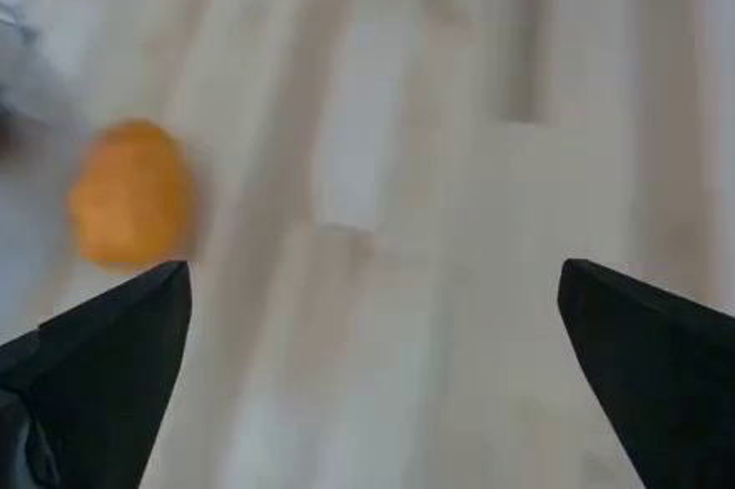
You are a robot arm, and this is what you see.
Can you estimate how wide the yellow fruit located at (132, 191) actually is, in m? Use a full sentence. Width-wise, the yellow fruit located at (132, 191) comes in at 0.06 m.
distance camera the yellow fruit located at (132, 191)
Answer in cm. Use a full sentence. The yellow fruit located at (132, 191) lies at roughly 28 cm from the camera.
